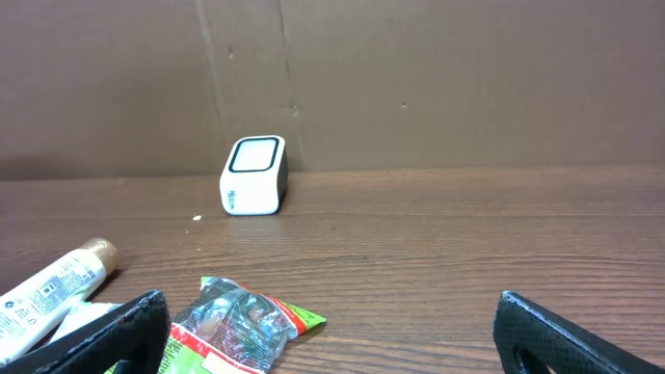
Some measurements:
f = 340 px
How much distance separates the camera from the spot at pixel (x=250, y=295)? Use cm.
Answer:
30.6
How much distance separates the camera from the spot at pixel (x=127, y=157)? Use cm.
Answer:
71.4
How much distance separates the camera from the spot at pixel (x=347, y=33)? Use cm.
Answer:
54.7
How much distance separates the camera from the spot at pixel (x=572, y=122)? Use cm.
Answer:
54.9
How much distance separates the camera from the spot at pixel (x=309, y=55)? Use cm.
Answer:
57.1
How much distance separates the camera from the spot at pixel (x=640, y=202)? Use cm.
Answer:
45.6
